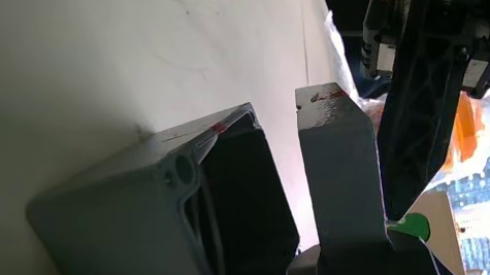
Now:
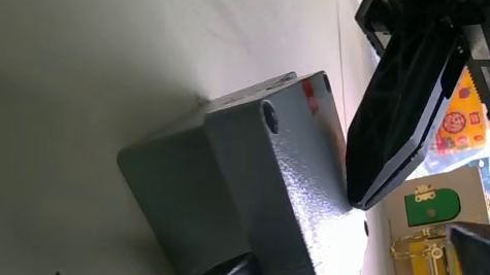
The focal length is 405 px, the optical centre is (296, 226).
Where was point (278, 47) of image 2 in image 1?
[238, 73]
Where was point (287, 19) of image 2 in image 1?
[249, 42]
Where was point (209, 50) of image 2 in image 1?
[157, 80]
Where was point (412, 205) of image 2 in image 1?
hidden
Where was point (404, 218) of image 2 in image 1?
hidden
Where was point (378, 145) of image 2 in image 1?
moved
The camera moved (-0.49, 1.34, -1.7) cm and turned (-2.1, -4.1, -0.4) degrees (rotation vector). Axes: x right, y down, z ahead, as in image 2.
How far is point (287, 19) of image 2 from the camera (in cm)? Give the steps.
Match in image 1: (249, 42)
Lens distortion: small
With the camera's turn undone = (249, 42) rotated by (2.1, 4.1, 0.4) degrees = (279, 25)
Disparity in x = 279 - 287 = -8 px, too small to triangulate
Depth ≈ 28.2 cm
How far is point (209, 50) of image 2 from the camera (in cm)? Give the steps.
Match in image 1: (157, 80)
Lens distortion: small
With the camera's turn undone = (157, 80) rotated by (2.1, 4.1, 0.4) degrees = (188, 66)
Disparity in x = 188 - 209 = -21 px
Pixels from centre = 188 - 296 = -108 px
Depth = (focal length · move right - pixels from centre · move ahead) / disparity = (405 · (-0.49) - (-108) · (-1.7)) / (-21) = (-198.45 - 183.6) / (-21) = -382.05 / (-21) = 18.2 cm
